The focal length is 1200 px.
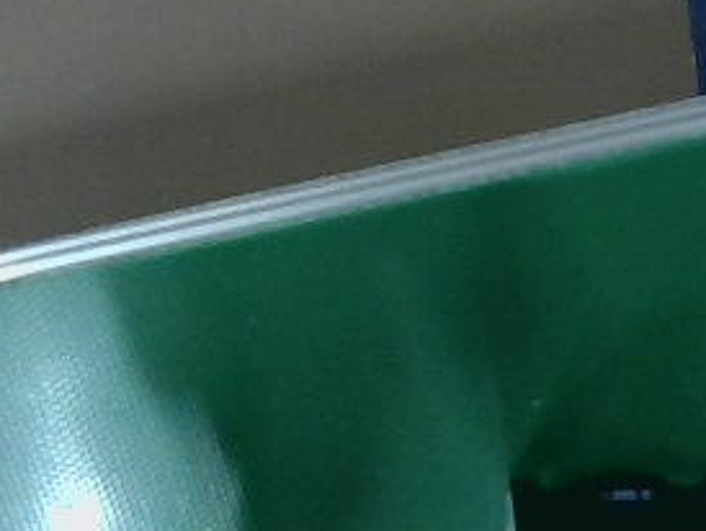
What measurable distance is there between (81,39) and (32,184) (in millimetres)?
27

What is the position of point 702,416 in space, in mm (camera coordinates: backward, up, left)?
(-147, -19, -44)

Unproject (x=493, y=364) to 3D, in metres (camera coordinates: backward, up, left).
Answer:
(-0.148, -0.012, -0.017)

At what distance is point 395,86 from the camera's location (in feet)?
0.695

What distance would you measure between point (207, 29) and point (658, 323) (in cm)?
10.4

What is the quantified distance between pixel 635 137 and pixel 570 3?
0.071m

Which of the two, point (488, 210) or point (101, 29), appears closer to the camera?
point (488, 210)

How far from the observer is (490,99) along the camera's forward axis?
21.1 cm

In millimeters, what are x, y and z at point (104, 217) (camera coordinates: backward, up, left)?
(-221, 9, 44)

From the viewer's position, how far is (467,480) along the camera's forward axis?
151 millimetres

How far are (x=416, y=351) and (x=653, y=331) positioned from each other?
29mm

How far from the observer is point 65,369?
0.500 feet

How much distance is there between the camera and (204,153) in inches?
8.56

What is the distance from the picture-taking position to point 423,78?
0.211 m

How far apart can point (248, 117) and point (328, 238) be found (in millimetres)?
74

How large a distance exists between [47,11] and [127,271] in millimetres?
83

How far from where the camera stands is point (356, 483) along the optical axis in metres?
0.152

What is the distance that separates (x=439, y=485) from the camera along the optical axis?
15.1 centimetres

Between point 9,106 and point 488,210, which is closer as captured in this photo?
point 488,210

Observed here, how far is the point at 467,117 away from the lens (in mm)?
212
